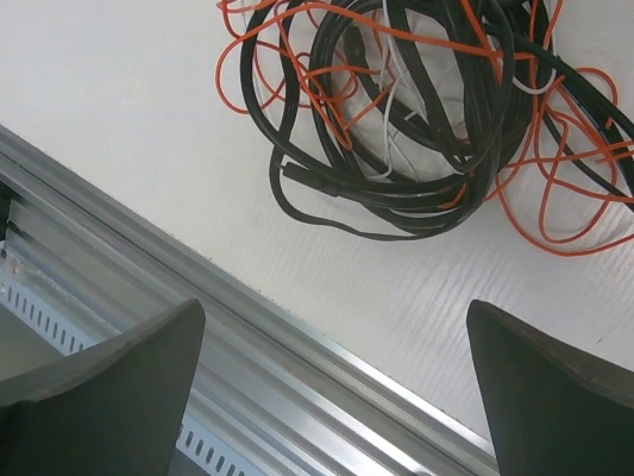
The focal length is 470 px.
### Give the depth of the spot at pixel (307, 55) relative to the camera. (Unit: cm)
approximately 27.7 cm

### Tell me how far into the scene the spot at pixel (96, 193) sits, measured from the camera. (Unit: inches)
approximately 15.0 in

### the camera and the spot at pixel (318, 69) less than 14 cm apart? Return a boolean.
false

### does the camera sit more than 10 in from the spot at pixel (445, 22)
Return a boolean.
false

